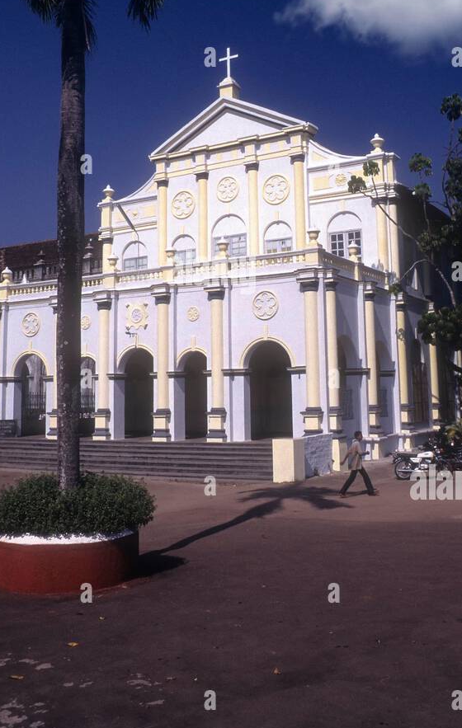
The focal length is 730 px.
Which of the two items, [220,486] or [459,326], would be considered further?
[459,326]

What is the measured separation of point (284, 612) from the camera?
7.37 m

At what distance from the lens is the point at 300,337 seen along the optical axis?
869 inches

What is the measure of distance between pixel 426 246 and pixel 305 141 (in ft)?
19.7

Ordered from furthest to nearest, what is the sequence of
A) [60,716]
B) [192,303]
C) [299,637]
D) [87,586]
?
1. [192,303]
2. [87,586]
3. [299,637]
4. [60,716]

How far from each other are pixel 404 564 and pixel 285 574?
1561mm

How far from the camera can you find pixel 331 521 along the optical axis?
1311 cm

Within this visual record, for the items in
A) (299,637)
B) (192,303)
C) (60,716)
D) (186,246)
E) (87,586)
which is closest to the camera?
(60,716)

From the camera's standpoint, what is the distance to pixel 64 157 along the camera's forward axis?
9.18 metres

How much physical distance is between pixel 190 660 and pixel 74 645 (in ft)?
3.55

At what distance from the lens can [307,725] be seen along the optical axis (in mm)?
4864

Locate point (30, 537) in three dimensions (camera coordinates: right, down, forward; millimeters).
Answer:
(-2216, 1909, 8175)

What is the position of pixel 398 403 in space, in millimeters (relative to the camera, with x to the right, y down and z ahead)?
(5946, 1375, 26311)

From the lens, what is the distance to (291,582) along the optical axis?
861 centimetres

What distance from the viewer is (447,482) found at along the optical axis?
17.2 m

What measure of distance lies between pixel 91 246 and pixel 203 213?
1195 centimetres

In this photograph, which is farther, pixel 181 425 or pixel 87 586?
pixel 181 425

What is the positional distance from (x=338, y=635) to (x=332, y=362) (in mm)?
15708

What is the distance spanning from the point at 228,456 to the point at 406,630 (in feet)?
47.2

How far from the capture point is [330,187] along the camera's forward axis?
89.3ft

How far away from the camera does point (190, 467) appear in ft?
68.3

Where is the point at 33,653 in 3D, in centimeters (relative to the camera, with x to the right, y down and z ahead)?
(-166, 242, 630)

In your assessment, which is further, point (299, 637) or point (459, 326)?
point (459, 326)
